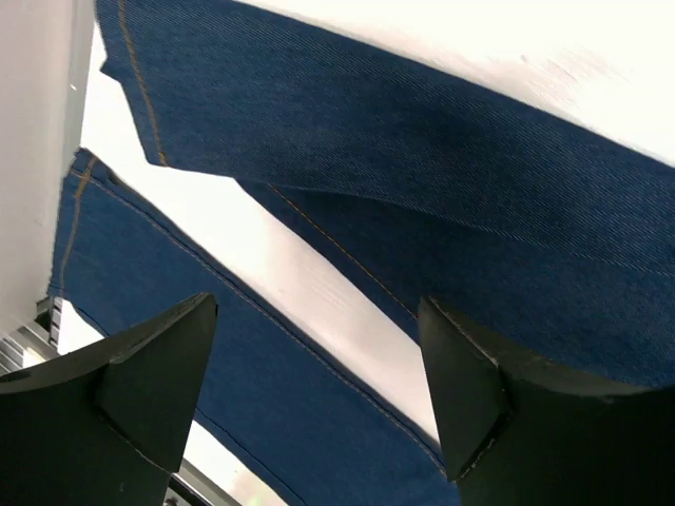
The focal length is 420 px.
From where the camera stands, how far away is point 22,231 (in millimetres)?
355

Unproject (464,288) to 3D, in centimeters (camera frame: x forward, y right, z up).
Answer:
(19.4, 6.3, -1.5)

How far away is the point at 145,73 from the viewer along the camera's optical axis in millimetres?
201

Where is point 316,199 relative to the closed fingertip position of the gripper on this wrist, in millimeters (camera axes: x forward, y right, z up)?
(57, -1, 45)

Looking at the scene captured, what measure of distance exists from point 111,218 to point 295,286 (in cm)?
14.3

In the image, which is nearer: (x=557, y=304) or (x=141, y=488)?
(x=141, y=488)

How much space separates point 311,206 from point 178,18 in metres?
0.104

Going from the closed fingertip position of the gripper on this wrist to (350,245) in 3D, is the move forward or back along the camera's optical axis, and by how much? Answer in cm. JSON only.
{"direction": "forward", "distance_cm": 6.1}

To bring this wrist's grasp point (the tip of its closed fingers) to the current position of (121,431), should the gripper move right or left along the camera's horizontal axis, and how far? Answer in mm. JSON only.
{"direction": "left", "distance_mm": 38}

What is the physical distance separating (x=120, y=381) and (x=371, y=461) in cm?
24.0

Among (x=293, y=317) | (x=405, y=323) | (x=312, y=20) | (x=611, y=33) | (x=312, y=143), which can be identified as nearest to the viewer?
(x=611, y=33)

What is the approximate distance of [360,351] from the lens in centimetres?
24.2

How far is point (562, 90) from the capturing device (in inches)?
5.69

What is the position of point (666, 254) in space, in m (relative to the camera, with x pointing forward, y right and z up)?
(0.153, 0.126, 0.001)

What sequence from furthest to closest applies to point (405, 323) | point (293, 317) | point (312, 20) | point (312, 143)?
1. point (293, 317)
2. point (405, 323)
3. point (312, 143)
4. point (312, 20)

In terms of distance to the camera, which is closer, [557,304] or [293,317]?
[557,304]

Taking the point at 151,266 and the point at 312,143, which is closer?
the point at 312,143

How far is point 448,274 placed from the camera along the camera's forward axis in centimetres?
19.5

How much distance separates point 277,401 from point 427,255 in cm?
16.8

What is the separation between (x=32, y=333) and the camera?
0.444 metres

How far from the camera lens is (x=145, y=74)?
0.659 feet

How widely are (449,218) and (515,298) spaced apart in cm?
4.7

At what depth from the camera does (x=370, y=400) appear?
0.256 metres

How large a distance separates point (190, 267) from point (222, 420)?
0.147m

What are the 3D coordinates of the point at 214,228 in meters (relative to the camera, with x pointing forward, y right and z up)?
(0.246, -0.068, 0.017)

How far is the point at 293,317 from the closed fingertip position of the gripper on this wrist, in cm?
10.6

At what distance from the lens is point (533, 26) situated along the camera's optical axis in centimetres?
14.0
